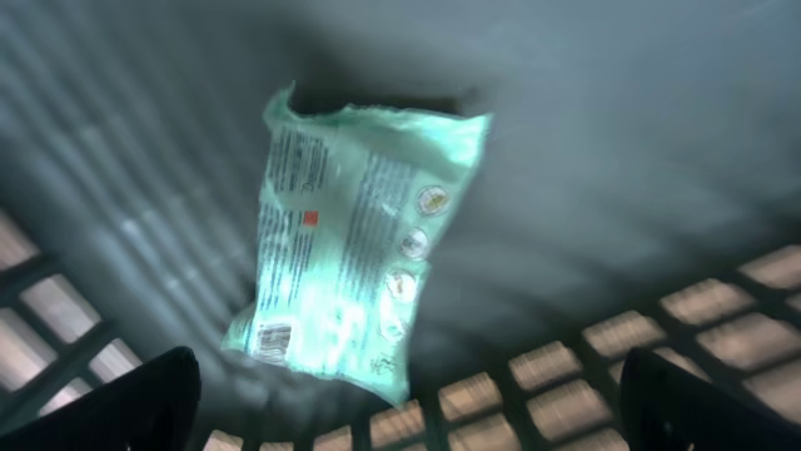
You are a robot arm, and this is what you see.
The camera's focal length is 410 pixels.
> Please estimate the fingertips' distance from the green packet located at (371,167).
[A] 0.017 metres
[B] 0.036 metres
[C] 0.162 metres
[D] 0.076 metres
D
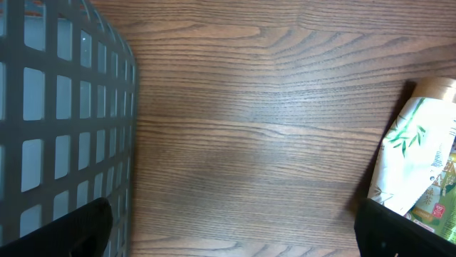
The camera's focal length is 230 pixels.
> Please estimate the fingertips' distance from the green packet located at (432,211).
[A] 0.146 metres
[B] 0.302 metres
[C] 0.628 metres
[D] 0.070 metres
B
